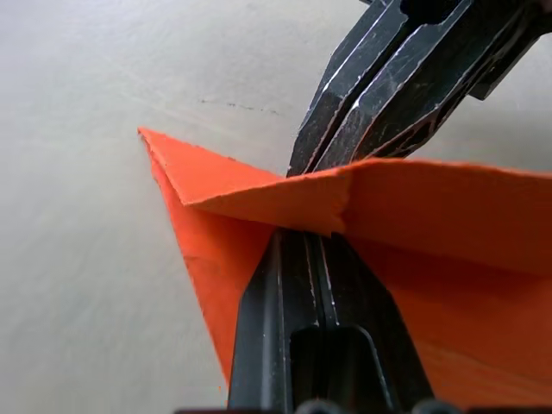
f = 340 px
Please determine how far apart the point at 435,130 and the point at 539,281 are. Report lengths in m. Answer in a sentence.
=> The point at 435,130 and the point at 539,281 sit about 0.054 meters from each other.
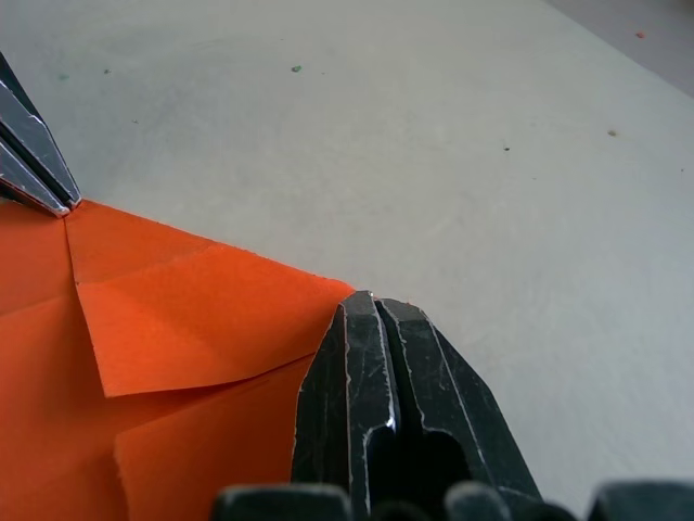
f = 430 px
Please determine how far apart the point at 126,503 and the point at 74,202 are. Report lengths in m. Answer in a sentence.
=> The point at 126,503 and the point at 74,202 sit about 0.080 meters from each other.
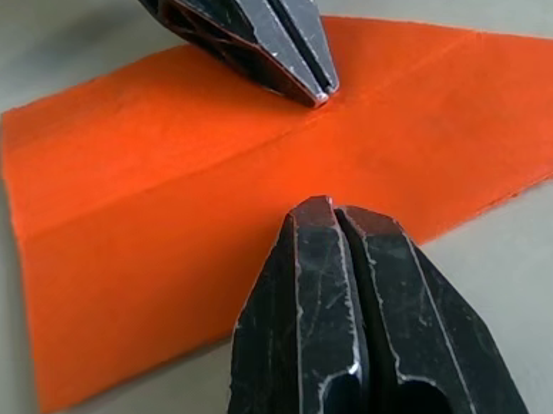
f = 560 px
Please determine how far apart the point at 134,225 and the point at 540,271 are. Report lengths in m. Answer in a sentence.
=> The point at 134,225 and the point at 540,271 sit about 0.078 meters from each other.
